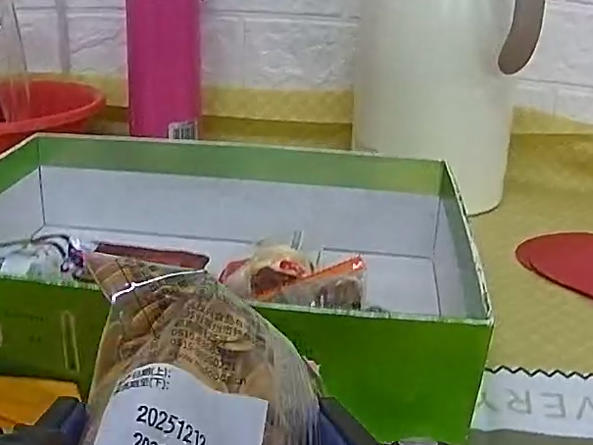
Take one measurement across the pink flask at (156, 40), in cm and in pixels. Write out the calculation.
Physical span ≈ 6.1 cm
Edge pixels: (126, 40), (199, 40)
Apparent span = 199 - 126 = 73 px
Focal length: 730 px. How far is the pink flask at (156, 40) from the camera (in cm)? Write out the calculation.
Depth = focal length · physical span / apparent span = 730 · 6.1 / 73 = 61.0 cm
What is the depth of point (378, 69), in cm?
54.6
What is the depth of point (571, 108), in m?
0.607
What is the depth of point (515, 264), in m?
0.467
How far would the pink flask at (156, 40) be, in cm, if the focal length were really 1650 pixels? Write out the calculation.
Depth = focal length · physical span / apparent span = 1650 · 6.1 / 73 = 137.9 cm
